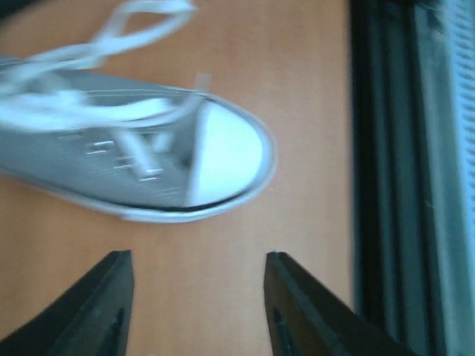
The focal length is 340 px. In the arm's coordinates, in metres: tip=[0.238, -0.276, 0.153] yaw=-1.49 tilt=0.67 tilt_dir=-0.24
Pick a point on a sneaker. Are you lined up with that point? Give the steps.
Sneaker: at (140, 151)
Spot straight below the gripper: (148, 241)
Gap right in the picture ≈ -0.011 m
Gap up in the picture ≈ 0.052 m
Picture right, in the arm's axes = (cos(yaw), sin(yaw)) = (cos(-1.49), sin(-1.49)) = (0.081, -0.997)
Picture up, in the arm's axes = (-sin(yaw), cos(yaw)) = (0.997, 0.081)
Move = gap right × picture right + gap up × picture up = -0.011 × (0.081, -0.997) + 0.052 × (0.997, 0.081) = (0.051, 0.015) m
Target = tip + move = (0.238, -0.276) + (0.051, 0.015) = (0.289, -0.261) m
Length of the move = √(0.051² + 0.015²) = 0.053 m
Lined up (within 0.02 m)? 0.053 ≥ 0.02, so no
